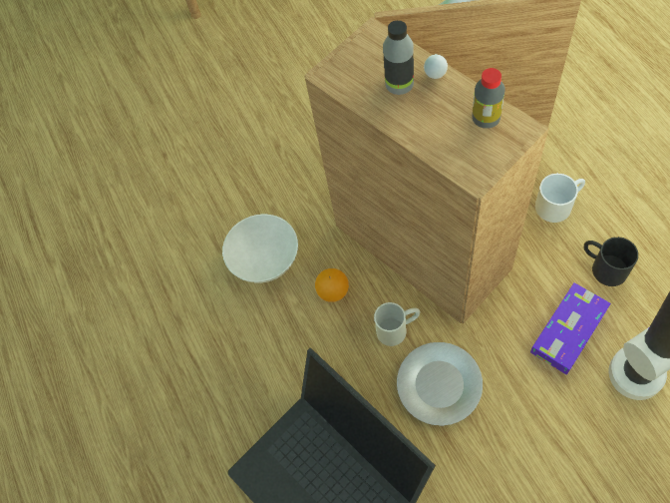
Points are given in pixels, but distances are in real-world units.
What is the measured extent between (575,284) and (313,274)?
590 mm

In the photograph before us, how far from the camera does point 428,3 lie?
2.031 m

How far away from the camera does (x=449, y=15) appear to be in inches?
51.81

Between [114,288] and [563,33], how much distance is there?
113.9cm

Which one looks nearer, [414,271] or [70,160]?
[414,271]

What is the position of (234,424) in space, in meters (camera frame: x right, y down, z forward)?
(-0.212, 0.367, 1.540)

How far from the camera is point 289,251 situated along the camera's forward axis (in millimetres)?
1696

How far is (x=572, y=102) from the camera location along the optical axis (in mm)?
1827

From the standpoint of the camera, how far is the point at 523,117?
1.177 meters

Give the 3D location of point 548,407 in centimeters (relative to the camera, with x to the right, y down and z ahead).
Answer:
(44.5, 32.5, 148.4)

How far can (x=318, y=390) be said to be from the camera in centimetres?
145.0

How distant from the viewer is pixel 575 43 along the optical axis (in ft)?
6.275

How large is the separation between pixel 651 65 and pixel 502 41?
2.276 ft

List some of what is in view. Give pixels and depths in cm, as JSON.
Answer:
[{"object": "bottle", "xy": [489, 99], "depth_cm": 111.1}, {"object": "mug", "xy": [616, 256], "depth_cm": 161.6}]

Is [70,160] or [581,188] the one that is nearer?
[581,188]

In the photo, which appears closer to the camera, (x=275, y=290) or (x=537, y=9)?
(x=537, y=9)

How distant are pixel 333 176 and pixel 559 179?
547 mm

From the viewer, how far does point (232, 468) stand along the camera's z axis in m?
1.487
